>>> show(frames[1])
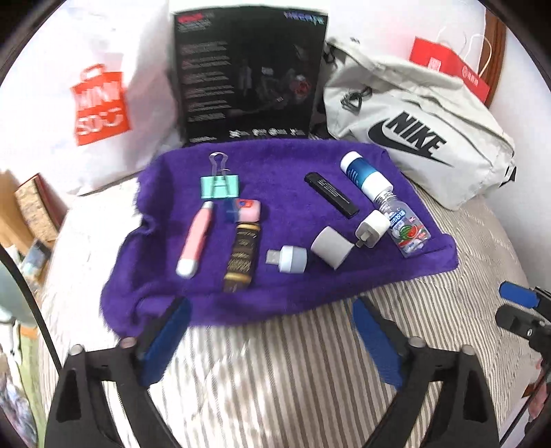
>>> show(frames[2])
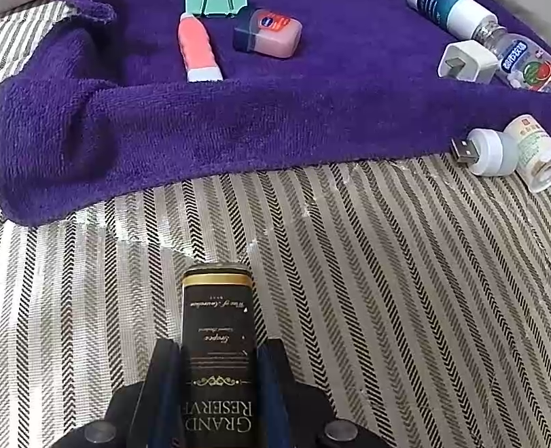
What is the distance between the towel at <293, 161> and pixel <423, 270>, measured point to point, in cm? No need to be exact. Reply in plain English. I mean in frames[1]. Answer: It's about 22 cm.
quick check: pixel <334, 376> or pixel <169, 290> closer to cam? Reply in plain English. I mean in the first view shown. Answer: That's pixel <334, 376>.
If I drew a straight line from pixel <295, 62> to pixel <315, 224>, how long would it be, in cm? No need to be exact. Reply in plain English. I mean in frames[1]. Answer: 23 cm
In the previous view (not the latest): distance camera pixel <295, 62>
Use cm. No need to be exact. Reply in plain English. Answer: The depth is 22 cm.
